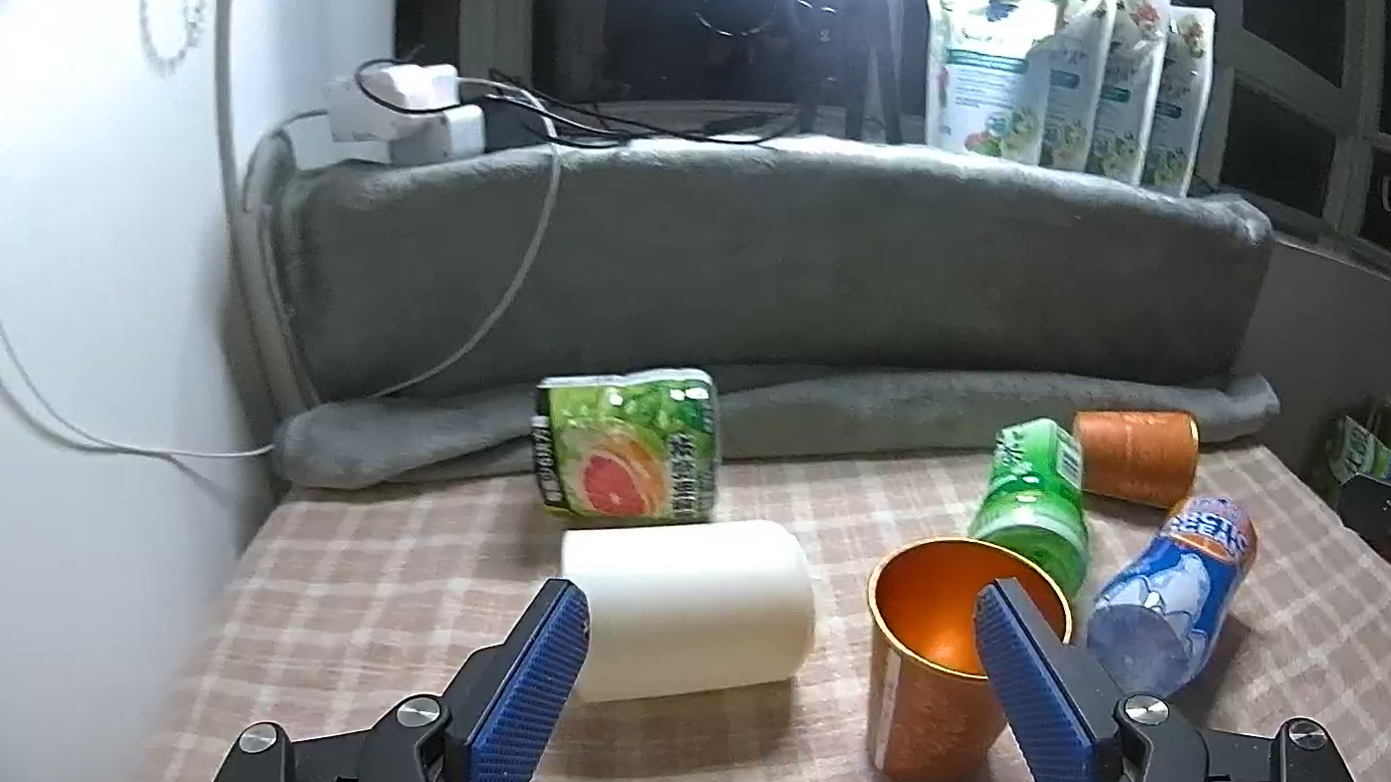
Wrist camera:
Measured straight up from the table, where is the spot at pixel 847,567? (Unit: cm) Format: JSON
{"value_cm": 0.0}
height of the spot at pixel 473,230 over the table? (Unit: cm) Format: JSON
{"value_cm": 15.3}
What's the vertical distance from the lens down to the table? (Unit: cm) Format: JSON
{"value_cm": 23.3}
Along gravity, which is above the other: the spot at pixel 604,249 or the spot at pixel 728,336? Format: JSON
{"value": "spot at pixel 604,249"}
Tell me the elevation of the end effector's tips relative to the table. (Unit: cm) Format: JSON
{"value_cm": 13.7}
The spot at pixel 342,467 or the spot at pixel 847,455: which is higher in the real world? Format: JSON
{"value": "spot at pixel 342,467"}
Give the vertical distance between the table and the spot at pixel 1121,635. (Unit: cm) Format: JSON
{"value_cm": 3.8}
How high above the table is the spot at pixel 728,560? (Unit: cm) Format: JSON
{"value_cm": 6.6}
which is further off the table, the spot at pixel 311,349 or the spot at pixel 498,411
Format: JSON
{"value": "spot at pixel 311,349"}
